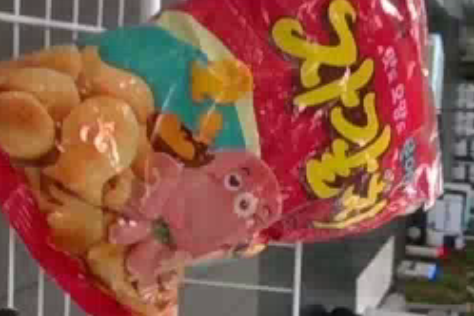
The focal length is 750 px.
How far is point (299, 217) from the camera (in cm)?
35.5
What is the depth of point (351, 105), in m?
0.346
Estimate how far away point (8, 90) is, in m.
0.297
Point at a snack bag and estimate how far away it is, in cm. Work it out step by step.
Position in the image: (240, 122)
Opposite edges: (15, 229), (423, 70)
Span in the image = √((423 − 15)² + (229 − 70)²) = 438 px
Physical span ≈ 20.7 cm
Depth = focal length × physical span / span in the image = 750 × 20.7 / 438 = 35.4 cm
